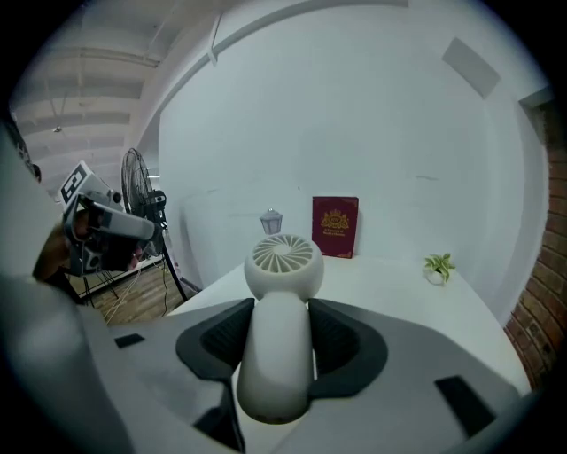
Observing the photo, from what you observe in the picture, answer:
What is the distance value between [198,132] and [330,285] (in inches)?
43.01

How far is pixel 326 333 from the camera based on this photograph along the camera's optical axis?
7.4cm

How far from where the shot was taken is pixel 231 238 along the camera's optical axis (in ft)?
2.498

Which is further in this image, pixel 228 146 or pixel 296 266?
pixel 228 146

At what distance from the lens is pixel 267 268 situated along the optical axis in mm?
109

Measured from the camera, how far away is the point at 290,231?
0.579 m

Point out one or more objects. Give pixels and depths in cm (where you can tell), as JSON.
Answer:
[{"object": "white fan", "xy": [282, 262], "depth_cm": 11.0}, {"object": "small plant", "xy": [437, 265]}, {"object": "upright red book", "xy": [335, 227], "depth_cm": 45.0}, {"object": "small lantern", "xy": [271, 222], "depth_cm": 42.2}, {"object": "standing floor fan", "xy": [136, 191]}]

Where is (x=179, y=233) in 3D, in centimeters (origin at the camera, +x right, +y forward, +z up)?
(-101.2, 110.7, -3.0)

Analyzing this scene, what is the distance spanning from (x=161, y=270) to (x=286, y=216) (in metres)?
2.624

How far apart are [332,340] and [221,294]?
331 mm

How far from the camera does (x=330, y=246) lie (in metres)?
0.476

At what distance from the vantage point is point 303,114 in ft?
1.372

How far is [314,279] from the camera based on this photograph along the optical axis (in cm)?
10.6

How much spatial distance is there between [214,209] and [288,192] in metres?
0.498

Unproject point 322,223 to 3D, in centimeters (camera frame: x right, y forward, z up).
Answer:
(14.0, 46.7, 2.7)

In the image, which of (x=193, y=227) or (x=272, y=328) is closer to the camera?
(x=272, y=328)

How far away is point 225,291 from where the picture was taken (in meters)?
0.331

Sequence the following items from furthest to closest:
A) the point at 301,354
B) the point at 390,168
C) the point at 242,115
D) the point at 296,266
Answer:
the point at 242,115
the point at 390,168
the point at 296,266
the point at 301,354
